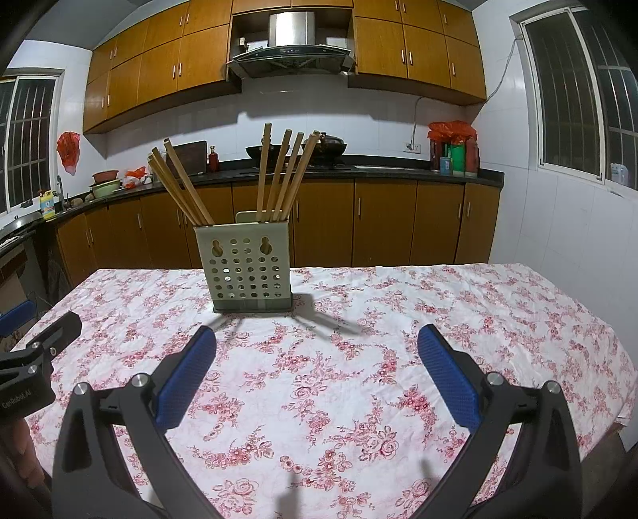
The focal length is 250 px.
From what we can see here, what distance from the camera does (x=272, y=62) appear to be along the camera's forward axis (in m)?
1.317

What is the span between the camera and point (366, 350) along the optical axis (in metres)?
0.295

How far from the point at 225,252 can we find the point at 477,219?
1.828 meters

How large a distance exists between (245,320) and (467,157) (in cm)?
212.7

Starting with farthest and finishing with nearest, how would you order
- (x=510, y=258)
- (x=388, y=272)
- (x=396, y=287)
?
(x=510, y=258)
(x=388, y=272)
(x=396, y=287)

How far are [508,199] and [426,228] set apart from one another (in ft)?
2.442

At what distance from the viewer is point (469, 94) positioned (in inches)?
52.65

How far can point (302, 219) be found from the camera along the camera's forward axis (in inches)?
60.37

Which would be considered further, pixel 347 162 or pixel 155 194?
pixel 347 162

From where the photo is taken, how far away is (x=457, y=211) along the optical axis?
4.996 ft

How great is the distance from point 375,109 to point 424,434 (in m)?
2.174

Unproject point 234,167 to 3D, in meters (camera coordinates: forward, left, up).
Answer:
(1.894, 0.701, 0.785)

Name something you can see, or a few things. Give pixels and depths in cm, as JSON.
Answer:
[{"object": "floral tablecloth", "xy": [359, 319], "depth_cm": 36.0}, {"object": "pale green perforated utensil holder", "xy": [248, 268], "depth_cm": 34.6}]

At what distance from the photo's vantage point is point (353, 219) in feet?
5.062

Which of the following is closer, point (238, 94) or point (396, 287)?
point (396, 287)

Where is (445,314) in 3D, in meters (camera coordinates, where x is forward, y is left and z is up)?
(0.359, -0.212, -0.089)

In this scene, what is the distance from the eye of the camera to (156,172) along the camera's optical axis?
0.800ft

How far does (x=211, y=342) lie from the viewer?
105mm
